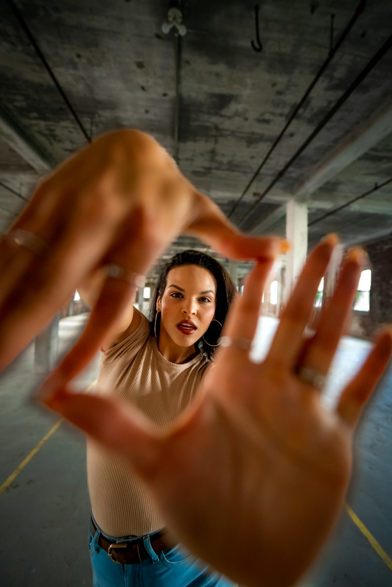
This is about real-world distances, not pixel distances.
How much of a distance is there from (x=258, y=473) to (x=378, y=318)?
9473 mm

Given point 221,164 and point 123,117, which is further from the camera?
point 221,164

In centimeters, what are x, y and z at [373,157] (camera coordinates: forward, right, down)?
(337, 224, -172)

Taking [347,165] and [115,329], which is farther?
[347,165]

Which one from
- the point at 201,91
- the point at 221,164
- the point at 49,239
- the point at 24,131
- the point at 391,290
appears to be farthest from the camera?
the point at 391,290

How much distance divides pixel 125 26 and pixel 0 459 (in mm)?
3542

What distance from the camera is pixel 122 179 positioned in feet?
0.71

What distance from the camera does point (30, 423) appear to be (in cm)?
298

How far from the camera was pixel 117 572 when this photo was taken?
72 cm

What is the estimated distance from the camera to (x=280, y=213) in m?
5.16

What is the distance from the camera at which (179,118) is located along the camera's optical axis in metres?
2.83

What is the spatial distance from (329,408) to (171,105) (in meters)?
3.08

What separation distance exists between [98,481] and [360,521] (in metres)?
1.98

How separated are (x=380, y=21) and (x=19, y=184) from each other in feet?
16.7

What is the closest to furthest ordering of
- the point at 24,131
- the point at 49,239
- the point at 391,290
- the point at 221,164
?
the point at 49,239 → the point at 24,131 → the point at 221,164 → the point at 391,290

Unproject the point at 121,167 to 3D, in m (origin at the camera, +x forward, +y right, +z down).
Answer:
(0.22, -0.06, -0.10)

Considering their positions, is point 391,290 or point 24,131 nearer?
point 24,131

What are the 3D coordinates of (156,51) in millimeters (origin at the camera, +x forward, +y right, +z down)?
(2053, -306, -1860)

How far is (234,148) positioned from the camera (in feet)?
10.9

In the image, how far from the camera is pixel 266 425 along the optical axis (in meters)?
0.29

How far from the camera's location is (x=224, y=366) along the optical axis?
0.30 metres

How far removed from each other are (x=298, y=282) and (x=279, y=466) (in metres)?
0.20

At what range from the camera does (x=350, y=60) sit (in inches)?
80.1
